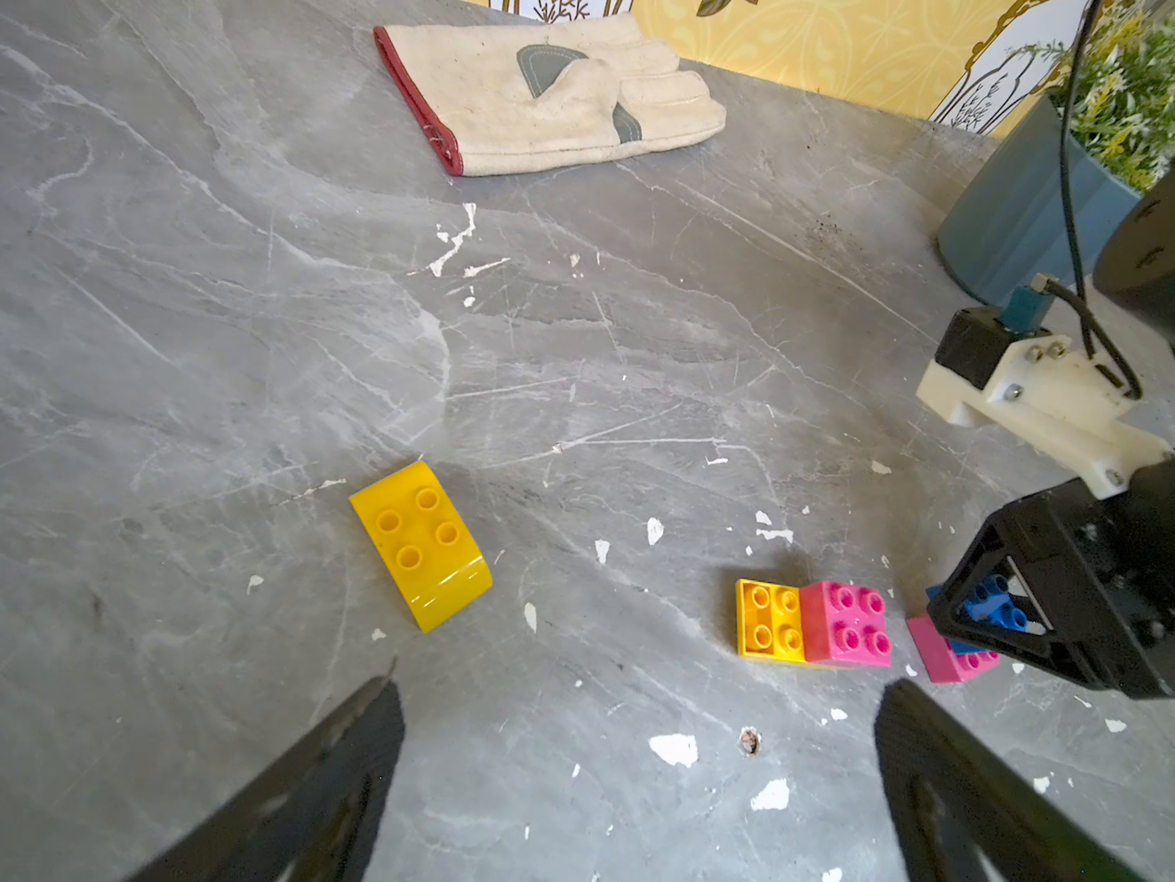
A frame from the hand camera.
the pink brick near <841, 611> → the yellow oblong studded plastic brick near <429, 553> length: 7 inches
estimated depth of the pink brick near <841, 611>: 9 inches
